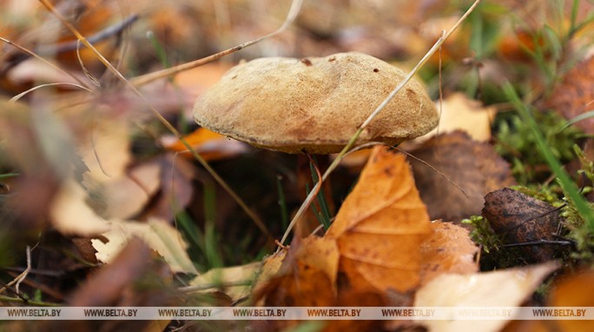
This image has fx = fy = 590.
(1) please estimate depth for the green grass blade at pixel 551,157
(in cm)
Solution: 16.0 cm
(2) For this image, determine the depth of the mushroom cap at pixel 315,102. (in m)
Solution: 0.179 m
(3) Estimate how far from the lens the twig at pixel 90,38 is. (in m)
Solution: 0.293 m
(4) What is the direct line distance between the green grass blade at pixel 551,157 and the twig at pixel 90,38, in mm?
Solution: 226 mm
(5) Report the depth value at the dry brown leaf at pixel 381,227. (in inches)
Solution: 6.2 in
